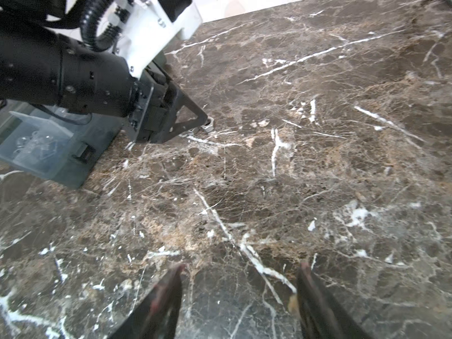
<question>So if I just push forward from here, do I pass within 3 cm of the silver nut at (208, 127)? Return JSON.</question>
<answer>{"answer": false}</answer>
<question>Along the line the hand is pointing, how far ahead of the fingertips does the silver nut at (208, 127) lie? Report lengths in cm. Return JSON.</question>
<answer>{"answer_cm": 22.6}</answer>
